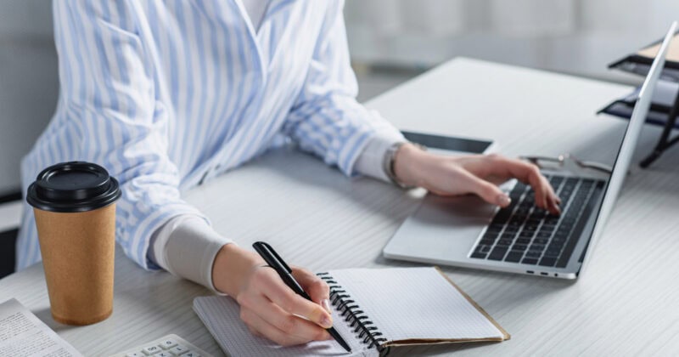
Input: Does the eyeglasses at pixel x=567, y=162 lie beyond 0.77 m of the camera? Reply YES or NO.
Output: YES
Input: Does the notebook page at pixel x=415, y=303 lie beyond 1.9 m of the camera? Reply YES or NO.
Output: NO
Input: Does point x=557, y=116 lie beyond 0.8 m of the camera? Reply YES or NO.
Output: YES
Input: Does the laptop keyboard at pixel x=540, y=226 lie beyond 3 m of the camera? Reply YES or NO.
Output: NO
Input: Does point x=272, y=110 lie beyond 1 m of the camera? Reply YES or NO.
Output: YES
Input: Does the paper coffee cup at pixel x=77, y=238 lie beyond 0.63 m of the camera? Reply YES or NO.
Output: YES
